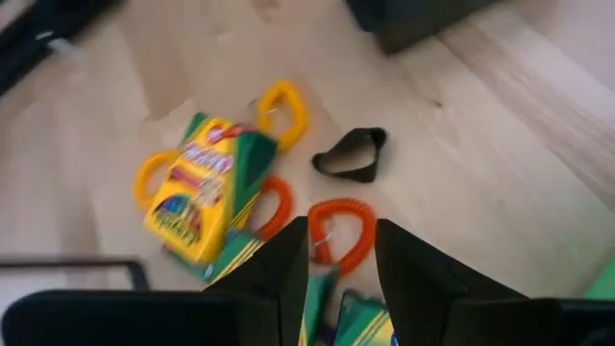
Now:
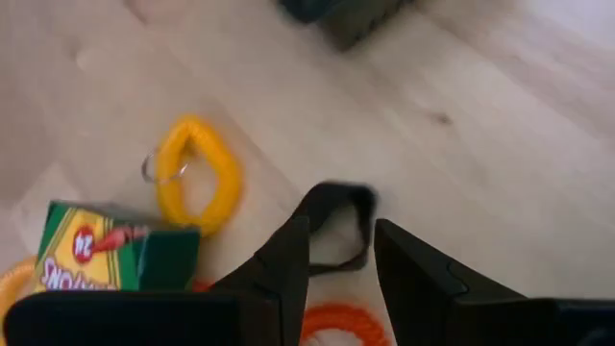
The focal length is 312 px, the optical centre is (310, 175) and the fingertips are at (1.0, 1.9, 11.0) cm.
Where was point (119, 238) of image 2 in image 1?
[239, 131]
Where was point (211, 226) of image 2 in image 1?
[285, 144]
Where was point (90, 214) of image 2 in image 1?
[221, 119]
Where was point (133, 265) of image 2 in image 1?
[244, 145]
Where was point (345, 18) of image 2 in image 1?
[389, 34]
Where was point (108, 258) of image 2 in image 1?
[230, 141]
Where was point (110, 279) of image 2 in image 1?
[229, 152]
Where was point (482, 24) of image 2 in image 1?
[479, 57]
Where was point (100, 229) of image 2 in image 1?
[227, 126]
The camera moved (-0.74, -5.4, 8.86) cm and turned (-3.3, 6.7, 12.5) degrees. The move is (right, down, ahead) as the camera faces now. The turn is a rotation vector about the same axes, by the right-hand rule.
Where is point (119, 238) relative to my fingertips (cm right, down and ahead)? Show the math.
Same point in image 1: (239, 131)
Lens distortion: small
Corrected for the turn = (239, 131) rotated by (3.3, -6.7, -12.5) degrees = (189, 132)
Disparity in y = 132 - 238 = -106 px
Pixels from centre = 132 - 175 = -43 px
Depth = (focal length · move down - pixels from centre · move ahead) / disparity = (312 · (-5.4) - (-43) · 8.86) / (-106) = (-1684.8 - (-380.98)) / (-106) = -1303.82 / (-106) = 12.3 cm
Right of the camera = (x - centre x) · depth / focal length = (119 - 310) · 12.3 / 312 = -7.5 cm
Down from the camera = (y - centre y) · depth / focal length = (238 - 175) · 12.3 / 312 = 2.5 cm
From the fingertips = (right, down, depth) - fingertips = (-7.5, 2.5, 12.3) - (1.0, 1.9, 11.0) = (-8.5, 0.6, 1.3) cm
Would the fingertips close on that exact spot? no
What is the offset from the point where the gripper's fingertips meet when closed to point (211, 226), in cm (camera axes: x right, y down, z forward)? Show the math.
Same point in image 1: (285, 144)
Lens distortion: small
Corrected for the turn = (285, 144) rotated by (3.3, -6.7, -12.5) degrees = (239, 135)
Disparity in y = 135 - 226 = -91 px
Pixels from centre = 135 - 175 = -40 px
Depth = (focal length · move down - pixels from centre · move ahead) / disparity = (312 · (-5.4) - (-40) · 8.86) / (-91) = (-1684.8 - (-354.4)) / (-91) = -1330.4 / (-91) = 14.6 cm
Right of the camera = (x - centre x) · depth / focal length = (211 - 310) · 14.6 / 312 = -4.6 cm
Down from the camera = (y - centre y) · depth / focal length = (226 - 175) · 14.6 / 312 = 2.4 cm
From the fingertips = (right, down, depth) - fingertips = (-4.6, 2.4, 14.6) - (1.0, 1.9, 11.0) = (-5.6, 0.5, 3.6) cm
Would the fingertips close on that exact spot? no
